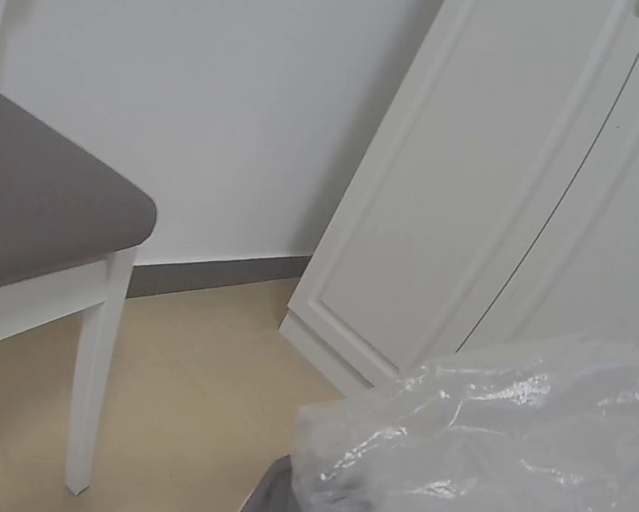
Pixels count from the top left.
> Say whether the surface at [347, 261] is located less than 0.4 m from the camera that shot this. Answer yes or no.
no
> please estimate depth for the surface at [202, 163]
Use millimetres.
786
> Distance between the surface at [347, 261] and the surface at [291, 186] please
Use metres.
0.309
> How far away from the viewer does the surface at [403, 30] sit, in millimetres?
973
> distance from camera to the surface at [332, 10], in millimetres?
774
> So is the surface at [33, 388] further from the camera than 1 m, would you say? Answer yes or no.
no
